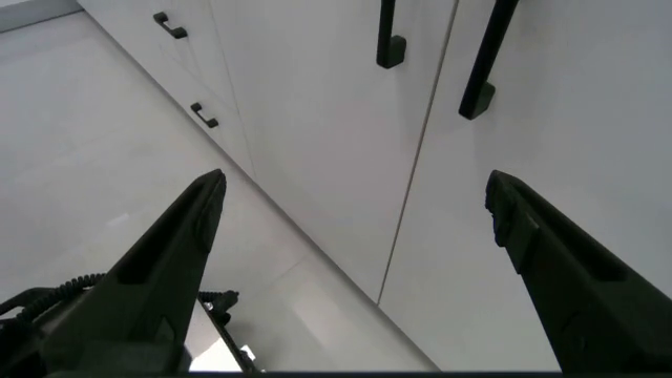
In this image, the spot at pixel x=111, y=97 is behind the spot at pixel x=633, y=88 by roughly 101.6 centimeters.
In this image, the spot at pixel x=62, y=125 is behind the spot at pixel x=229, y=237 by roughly 25.9 centimeters.
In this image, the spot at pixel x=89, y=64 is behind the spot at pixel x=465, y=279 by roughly 93.9 centimeters.
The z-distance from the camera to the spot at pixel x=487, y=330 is 36.4 centimeters.
